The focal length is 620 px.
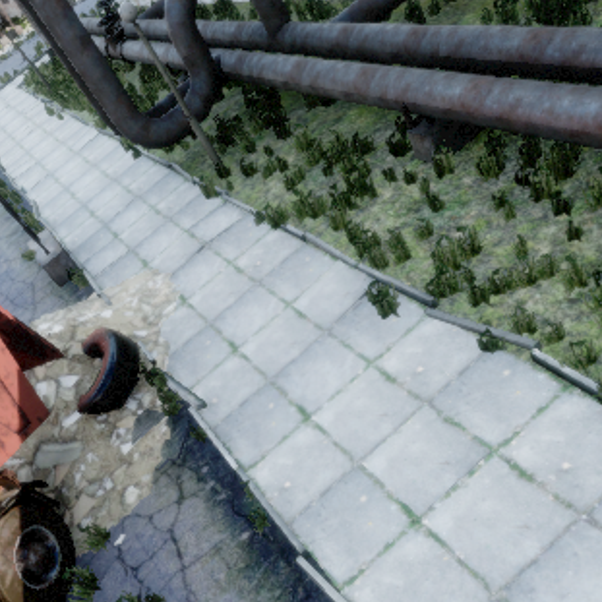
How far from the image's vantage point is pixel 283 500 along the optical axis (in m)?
6.56

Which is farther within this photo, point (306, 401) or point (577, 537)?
point (306, 401)

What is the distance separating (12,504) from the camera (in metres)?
7.06

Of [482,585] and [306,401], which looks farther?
[306,401]

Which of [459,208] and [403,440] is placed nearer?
[403,440]

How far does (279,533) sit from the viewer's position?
6.27 meters

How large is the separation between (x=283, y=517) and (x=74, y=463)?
345 centimetres

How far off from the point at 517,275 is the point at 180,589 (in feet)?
16.8

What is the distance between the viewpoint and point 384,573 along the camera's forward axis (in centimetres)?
547

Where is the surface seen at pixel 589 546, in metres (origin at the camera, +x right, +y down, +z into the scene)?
(2.35, 2.02, 4.96)

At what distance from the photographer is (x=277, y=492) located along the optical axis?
668 cm

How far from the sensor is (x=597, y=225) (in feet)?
25.0

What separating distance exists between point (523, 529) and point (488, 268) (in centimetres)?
351

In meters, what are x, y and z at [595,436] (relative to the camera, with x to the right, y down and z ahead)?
(2.65, 1.26, 5.66)

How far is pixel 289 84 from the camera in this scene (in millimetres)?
12261

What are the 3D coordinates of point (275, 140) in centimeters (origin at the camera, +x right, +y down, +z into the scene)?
(-56, -317, 1335)

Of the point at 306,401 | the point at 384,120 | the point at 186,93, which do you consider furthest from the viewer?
the point at 186,93

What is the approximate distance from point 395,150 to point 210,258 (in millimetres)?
3567

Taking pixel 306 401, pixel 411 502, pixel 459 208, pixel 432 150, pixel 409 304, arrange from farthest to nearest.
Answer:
pixel 432 150
pixel 459 208
pixel 409 304
pixel 306 401
pixel 411 502

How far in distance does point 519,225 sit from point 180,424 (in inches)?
199

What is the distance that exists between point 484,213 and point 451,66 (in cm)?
271

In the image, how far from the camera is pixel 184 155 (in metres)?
15.1

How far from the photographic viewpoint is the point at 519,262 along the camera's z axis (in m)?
7.72
